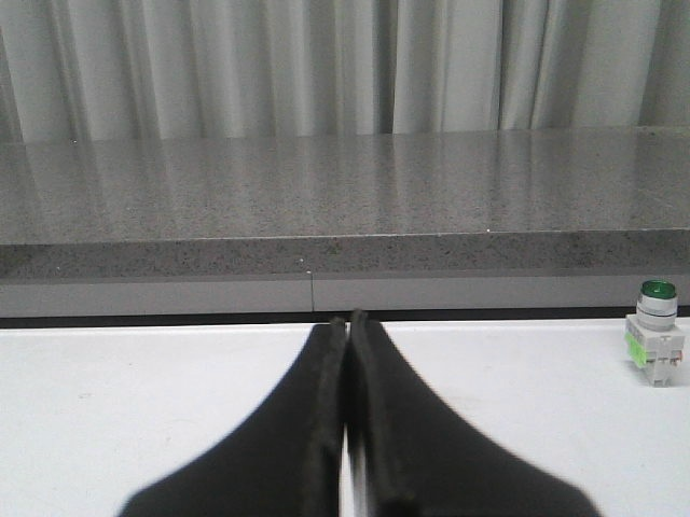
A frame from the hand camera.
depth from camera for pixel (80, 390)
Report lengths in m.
0.46 m

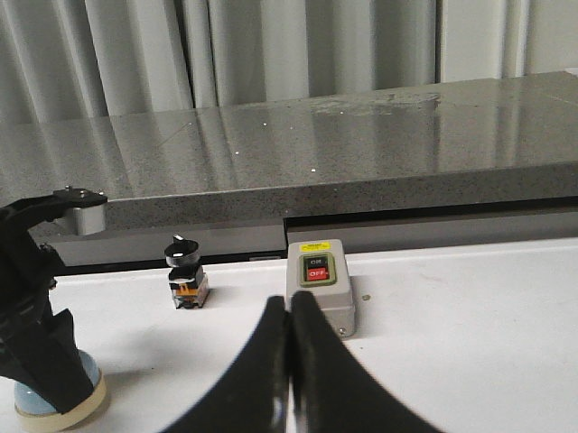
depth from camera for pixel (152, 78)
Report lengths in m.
1.08 m

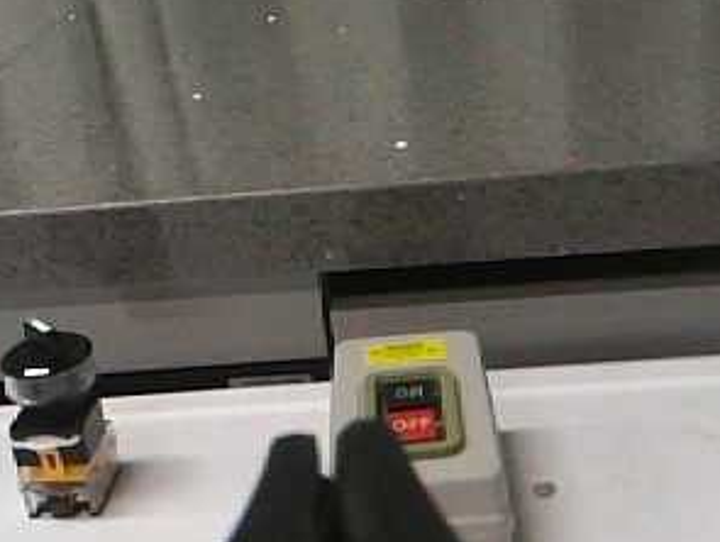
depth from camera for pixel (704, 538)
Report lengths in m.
0.43 m

